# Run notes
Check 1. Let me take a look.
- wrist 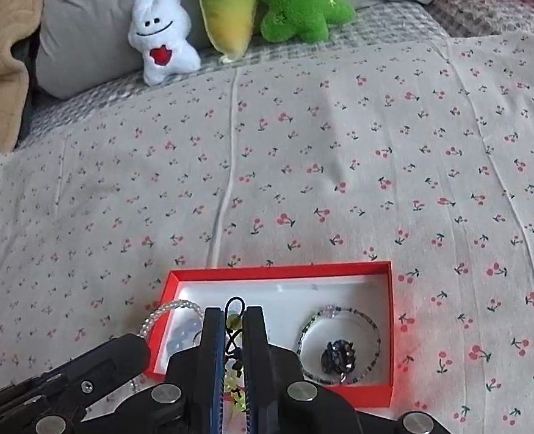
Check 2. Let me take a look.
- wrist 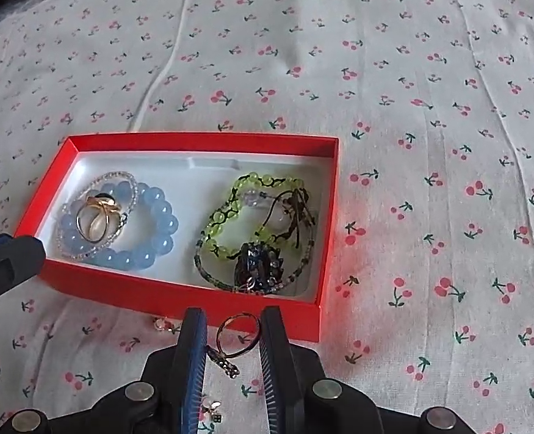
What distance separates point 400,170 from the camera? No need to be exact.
About 24 cm.
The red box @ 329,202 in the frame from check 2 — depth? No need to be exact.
Looks like 17 cm.
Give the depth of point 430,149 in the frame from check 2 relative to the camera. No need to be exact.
I'd say 24 cm.
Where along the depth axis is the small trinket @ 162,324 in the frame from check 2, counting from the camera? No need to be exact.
Depth: 20 cm.
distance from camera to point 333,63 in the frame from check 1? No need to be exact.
Approximately 48 cm.
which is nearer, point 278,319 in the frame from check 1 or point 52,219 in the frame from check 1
Point 278,319 in the frame from check 1 is closest.
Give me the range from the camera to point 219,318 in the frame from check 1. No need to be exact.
Looks like 12 cm.
